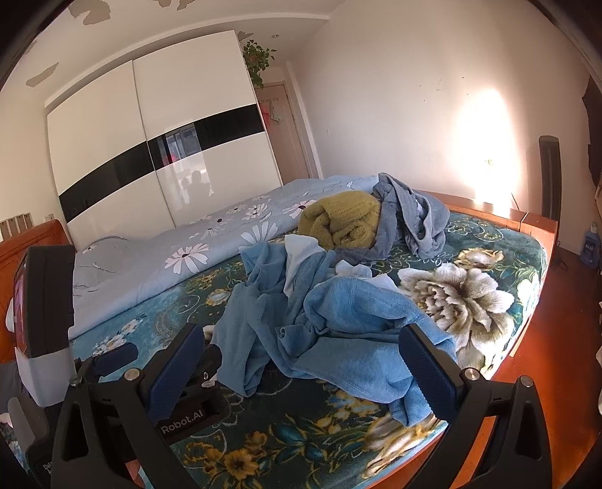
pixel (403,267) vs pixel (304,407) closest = pixel (304,407)
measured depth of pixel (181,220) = 179cm
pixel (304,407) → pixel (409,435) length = 13cm
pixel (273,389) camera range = 26cm
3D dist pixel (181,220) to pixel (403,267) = 186cm
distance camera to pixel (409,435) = 16cm
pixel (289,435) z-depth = 20cm
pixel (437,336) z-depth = 18cm
